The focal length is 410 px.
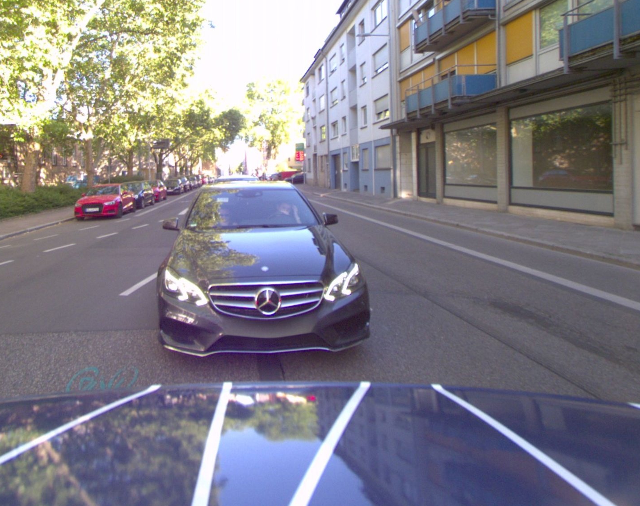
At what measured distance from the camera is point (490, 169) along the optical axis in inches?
725

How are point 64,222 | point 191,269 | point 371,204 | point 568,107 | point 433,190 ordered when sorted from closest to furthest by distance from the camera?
point 191,269, point 568,107, point 64,222, point 433,190, point 371,204

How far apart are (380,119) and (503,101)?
40.3ft

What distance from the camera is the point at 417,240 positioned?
1093 cm

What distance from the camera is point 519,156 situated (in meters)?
14.2

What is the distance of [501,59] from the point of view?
1371 centimetres

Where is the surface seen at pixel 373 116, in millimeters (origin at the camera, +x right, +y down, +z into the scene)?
(3059, -8322, 25051)

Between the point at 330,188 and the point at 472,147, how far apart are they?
64.6 ft

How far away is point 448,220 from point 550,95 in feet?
14.6

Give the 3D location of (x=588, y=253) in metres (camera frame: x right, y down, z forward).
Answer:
(4.87, -0.13, 9.18)

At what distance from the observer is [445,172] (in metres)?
18.0

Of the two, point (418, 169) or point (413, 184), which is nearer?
point (418, 169)

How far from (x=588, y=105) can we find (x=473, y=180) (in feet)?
23.4

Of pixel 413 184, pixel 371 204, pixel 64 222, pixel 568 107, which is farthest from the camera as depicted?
pixel 413 184

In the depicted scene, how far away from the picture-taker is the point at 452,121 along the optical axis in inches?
663

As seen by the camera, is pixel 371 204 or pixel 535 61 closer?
pixel 535 61

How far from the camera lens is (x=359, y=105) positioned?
1087 inches

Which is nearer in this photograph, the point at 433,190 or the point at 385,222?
the point at 385,222

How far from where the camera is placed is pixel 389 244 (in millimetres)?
10237

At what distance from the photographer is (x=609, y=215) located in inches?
444

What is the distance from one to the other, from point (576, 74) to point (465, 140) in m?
8.43

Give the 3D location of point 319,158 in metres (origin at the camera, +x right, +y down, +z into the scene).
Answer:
(-0.30, -9.56, 41.18)

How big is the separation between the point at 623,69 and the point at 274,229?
28.2 ft
